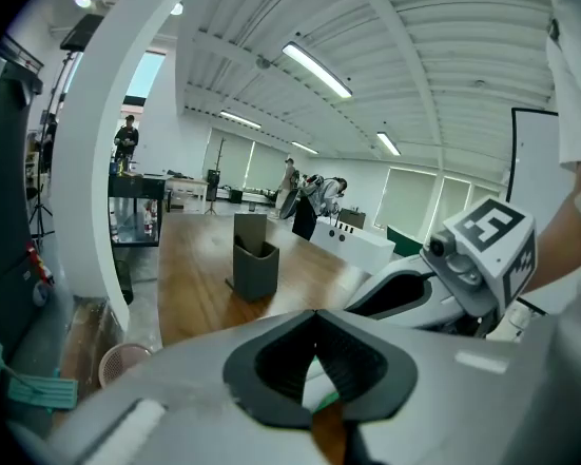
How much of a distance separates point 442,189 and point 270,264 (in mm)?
4929

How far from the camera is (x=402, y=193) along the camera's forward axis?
3743 mm

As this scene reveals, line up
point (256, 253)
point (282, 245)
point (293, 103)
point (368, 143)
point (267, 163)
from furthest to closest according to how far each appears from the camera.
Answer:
point (267, 163)
point (368, 143)
point (293, 103)
point (282, 245)
point (256, 253)

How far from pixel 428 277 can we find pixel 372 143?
15.225ft

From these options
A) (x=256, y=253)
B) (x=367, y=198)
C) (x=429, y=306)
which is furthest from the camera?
(x=367, y=198)

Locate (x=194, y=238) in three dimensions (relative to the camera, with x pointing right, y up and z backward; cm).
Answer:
(-33.0, -2.3, -51.3)

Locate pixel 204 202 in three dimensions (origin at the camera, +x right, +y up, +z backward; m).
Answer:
(-1.684, 0.560, -2.907)

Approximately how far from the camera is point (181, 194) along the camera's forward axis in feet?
15.704

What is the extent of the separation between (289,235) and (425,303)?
719 millimetres

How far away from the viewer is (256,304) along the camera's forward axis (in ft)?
0.983

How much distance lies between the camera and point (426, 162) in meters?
3.140

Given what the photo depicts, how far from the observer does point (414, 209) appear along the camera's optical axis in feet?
11.627

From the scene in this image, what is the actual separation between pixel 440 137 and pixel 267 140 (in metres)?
4.698

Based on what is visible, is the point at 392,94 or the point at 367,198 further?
the point at 367,198

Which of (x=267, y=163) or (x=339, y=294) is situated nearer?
(x=339, y=294)

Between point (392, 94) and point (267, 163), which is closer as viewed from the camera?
point (392, 94)

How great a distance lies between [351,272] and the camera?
1.740ft

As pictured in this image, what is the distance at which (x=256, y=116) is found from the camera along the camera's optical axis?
382.9 cm

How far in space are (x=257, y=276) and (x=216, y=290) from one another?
0.096 metres

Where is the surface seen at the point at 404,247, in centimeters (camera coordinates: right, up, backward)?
(296.2, -40.8, -354.6)

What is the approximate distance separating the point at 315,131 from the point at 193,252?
15.620 ft

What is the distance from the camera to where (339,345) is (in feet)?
0.248

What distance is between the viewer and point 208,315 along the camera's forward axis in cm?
24.2
